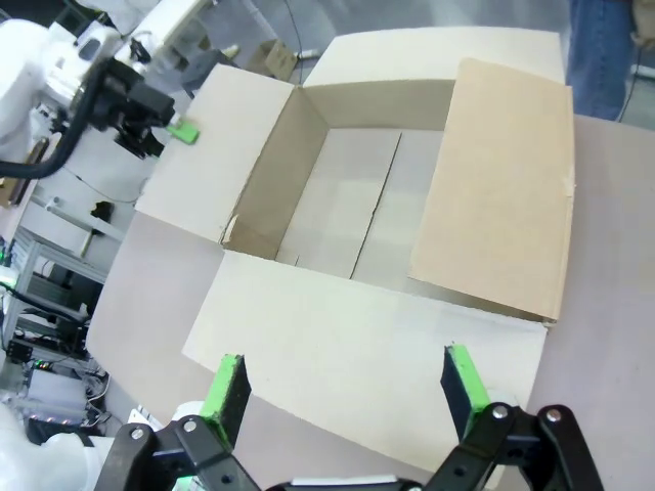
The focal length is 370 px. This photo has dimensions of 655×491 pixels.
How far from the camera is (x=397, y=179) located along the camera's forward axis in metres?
0.470

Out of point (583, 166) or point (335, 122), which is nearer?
point (583, 166)

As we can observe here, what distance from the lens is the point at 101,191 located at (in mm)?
2714

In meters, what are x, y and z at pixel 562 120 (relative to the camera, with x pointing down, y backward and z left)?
(-0.128, -0.286, -0.219)

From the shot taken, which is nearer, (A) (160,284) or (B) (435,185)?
(B) (435,185)

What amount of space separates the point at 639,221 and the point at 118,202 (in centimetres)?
298.8

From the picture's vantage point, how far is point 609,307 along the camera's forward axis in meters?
0.303

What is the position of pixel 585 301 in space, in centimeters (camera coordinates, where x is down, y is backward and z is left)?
(4.7, -31.8, -26.4)

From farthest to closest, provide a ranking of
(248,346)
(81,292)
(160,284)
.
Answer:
1. (81,292)
2. (160,284)
3. (248,346)

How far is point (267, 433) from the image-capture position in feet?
1.375

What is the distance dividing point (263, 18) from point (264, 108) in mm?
1818

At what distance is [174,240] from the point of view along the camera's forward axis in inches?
24.61

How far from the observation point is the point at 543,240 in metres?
0.258

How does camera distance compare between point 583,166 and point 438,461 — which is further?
point 583,166

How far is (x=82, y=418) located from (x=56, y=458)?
1845 millimetres

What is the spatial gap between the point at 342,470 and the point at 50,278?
2.523 meters

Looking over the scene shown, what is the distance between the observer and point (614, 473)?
0.239 m

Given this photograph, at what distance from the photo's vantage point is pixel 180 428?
9.4 centimetres

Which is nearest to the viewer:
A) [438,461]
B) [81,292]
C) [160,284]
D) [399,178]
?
[438,461]

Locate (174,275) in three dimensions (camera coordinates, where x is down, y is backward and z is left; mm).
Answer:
(35, -592, 266)

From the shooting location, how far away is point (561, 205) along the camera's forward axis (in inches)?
10.36

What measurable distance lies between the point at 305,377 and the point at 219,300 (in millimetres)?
140

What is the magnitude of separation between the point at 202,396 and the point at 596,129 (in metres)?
0.646
